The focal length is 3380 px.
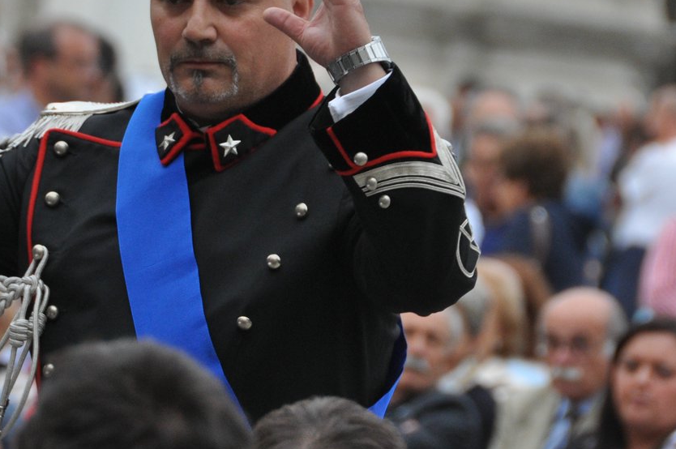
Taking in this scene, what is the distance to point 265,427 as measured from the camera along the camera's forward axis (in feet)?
15.8

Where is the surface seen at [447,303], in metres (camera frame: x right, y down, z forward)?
(0.16, 0.12, 5.08)

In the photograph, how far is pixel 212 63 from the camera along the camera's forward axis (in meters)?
5.48

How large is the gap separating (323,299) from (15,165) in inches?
31.2

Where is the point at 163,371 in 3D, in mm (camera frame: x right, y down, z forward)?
(-192, 161, 3704)

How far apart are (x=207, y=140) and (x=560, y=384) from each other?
5.67 m

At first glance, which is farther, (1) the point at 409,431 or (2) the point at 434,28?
(2) the point at 434,28

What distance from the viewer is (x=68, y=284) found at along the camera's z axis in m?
5.55

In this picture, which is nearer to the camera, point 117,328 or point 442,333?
point 117,328

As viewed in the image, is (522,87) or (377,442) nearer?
(377,442)

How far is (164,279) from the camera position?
17.9 ft

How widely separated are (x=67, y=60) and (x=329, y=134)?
353 inches

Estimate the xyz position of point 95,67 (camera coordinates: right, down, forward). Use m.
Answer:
(-1.04, -0.67, 14.39)

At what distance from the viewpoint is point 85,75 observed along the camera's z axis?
1395 cm

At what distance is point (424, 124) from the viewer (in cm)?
506

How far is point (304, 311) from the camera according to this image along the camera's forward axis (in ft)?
17.7

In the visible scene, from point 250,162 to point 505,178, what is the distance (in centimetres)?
1003

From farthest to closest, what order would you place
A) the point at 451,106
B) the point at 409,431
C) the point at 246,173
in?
the point at 451,106, the point at 409,431, the point at 246,173

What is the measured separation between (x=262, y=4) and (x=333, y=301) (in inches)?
19.6

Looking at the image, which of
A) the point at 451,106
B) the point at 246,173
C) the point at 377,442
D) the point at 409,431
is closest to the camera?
the point at 377,442

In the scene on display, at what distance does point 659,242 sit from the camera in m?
15.2

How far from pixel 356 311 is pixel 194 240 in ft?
0.98

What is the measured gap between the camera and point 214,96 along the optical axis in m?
5.50
